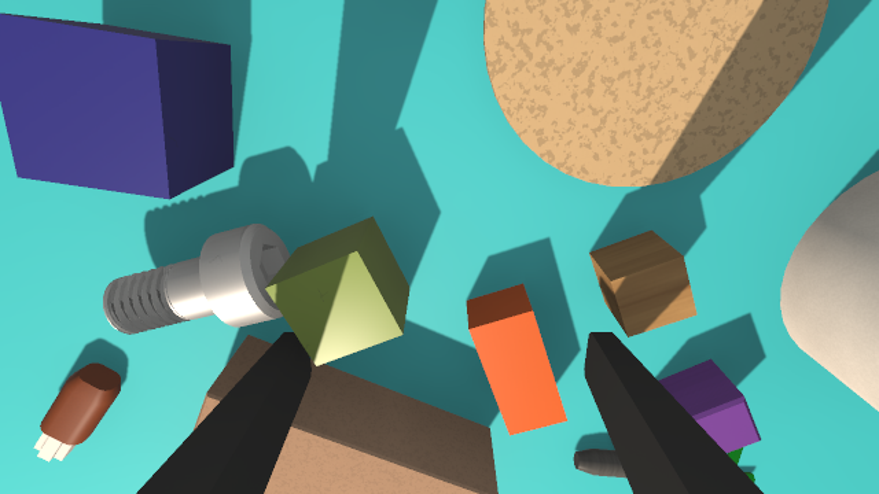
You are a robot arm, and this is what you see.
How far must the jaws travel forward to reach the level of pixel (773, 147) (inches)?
approx. 0.8 inches
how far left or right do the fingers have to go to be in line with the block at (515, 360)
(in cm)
right 2.3 centimeters
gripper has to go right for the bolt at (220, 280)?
no
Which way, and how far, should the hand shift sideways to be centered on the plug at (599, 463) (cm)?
right 6.3 centimeters
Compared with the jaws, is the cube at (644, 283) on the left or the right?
right
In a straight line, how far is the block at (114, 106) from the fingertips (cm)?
approx. 11.1 centimeters
